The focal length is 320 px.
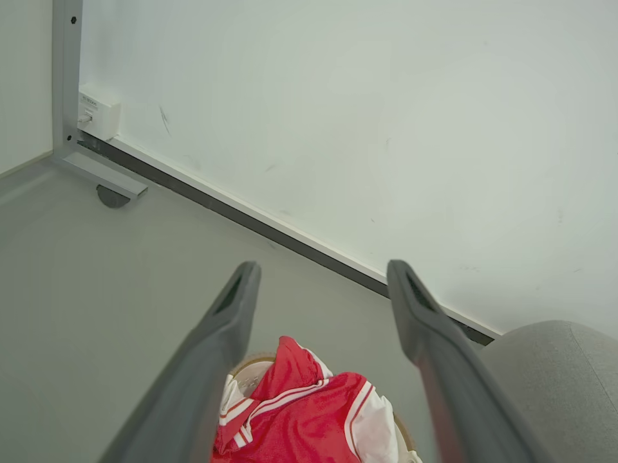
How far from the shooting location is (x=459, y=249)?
2.550 feet

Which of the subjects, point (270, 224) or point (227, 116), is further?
point (270, 224)

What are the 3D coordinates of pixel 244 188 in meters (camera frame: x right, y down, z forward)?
(-0.159, -0.107, 0.795)

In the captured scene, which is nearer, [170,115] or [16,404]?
[16,404]

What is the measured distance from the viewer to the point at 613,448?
383mm

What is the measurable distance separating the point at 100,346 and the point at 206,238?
0.328 meters

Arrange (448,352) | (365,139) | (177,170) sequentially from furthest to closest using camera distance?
(177,170) > (365,139) > (448,352)

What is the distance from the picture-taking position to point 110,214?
2.264 feet

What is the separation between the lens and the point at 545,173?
643 mm

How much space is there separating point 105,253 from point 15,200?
0.204 m

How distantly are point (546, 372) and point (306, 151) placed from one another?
24.75 inches

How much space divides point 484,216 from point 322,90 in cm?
46.1

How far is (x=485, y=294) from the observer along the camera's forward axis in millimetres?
838

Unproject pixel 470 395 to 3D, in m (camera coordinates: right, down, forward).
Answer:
(0.032, 0.033, 0.059)

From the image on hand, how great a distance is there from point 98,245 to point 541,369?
33.88 inches

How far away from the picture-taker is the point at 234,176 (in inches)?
30.80

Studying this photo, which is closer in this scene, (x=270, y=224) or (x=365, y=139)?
(x=365, y=139)

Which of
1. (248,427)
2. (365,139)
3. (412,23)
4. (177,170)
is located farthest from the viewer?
(177,170)

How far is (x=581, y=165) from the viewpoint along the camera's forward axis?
2.032ft

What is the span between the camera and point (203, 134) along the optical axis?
2.421ft

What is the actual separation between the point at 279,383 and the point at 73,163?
0.611 m

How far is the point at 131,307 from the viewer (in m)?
0.562

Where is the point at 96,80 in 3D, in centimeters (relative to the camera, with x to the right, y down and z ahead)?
(-47.5, -34.1, 71.2)
